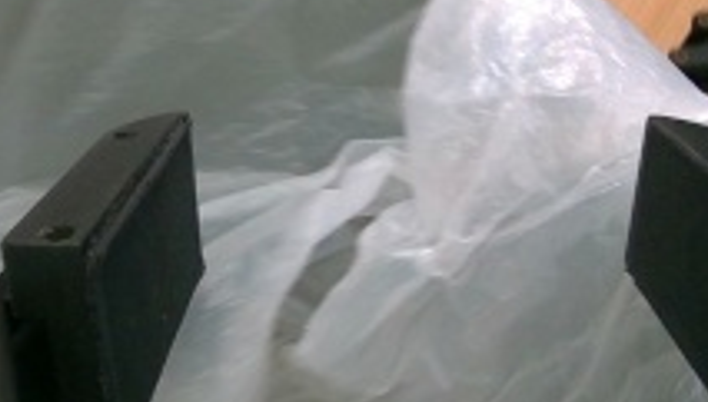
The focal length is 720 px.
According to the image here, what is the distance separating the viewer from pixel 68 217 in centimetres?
8.0

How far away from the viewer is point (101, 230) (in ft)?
0.262

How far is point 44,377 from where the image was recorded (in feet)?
0.254

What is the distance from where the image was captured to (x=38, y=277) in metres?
0.075
